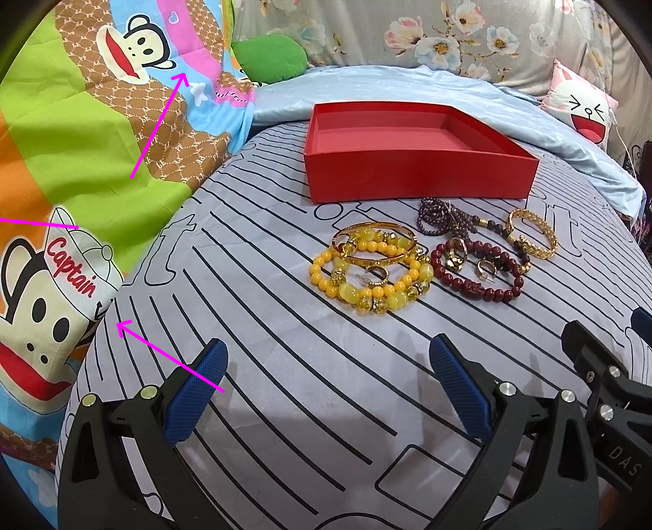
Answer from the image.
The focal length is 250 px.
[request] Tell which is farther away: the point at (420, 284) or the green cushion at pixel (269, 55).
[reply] the green cushion at pixel (269, 55)
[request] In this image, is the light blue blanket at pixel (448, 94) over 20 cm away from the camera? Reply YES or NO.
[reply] YES
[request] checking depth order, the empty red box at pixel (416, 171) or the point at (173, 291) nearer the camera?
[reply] the point at (173, 291)
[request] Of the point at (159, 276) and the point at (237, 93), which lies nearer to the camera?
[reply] the point at (159, 276)
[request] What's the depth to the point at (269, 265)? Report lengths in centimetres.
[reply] approximately 17.8 cm
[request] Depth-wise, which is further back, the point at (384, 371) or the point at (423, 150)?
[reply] the point at (423, 150)
